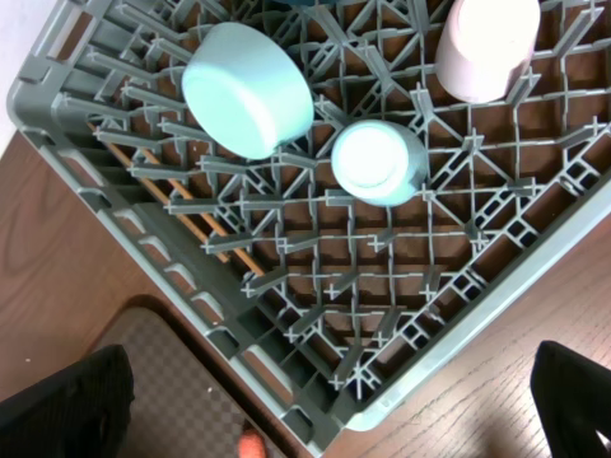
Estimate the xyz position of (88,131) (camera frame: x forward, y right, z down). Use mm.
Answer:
(486, -251, -113)

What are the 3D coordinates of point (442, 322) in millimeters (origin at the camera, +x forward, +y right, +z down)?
(380, 128, 87)

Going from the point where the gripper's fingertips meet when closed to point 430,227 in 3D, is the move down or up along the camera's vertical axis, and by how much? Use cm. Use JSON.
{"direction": "up", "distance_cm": 3.6}

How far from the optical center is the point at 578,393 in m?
0.073

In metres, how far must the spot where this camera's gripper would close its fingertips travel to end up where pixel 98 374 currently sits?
0.048

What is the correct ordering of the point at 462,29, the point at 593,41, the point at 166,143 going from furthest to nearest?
the point at 166,143
the point at 593,41
the point at 462,29

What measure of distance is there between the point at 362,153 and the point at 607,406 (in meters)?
0.247

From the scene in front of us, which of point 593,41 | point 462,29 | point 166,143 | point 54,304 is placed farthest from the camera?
point 54,304

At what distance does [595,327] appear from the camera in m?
0.352

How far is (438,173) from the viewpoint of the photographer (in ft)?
1.218

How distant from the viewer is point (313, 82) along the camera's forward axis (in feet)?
1.327

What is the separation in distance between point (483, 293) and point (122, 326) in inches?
16.60

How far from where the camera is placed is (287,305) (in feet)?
1.436

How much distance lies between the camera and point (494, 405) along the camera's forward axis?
1.261 feet

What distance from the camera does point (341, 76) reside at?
390mm

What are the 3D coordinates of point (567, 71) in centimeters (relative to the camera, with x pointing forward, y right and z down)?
(34.1, 22.4, -13.5)

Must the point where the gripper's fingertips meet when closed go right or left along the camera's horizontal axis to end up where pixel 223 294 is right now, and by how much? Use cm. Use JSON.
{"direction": "left", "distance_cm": 8.6}

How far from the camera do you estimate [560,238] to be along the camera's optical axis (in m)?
0.332

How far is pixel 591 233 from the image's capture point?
0.348 metres

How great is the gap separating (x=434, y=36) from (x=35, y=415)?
0.392 m

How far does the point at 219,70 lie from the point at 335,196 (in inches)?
6.15

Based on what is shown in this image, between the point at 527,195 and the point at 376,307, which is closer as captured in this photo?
the point at 527,195

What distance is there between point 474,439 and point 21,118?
0.555 m

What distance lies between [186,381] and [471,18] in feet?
1.530

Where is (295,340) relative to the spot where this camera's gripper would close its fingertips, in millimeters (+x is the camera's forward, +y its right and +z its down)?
(339, -13, 82)

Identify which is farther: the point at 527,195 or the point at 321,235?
the point at 321,235

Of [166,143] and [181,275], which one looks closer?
[181,275]
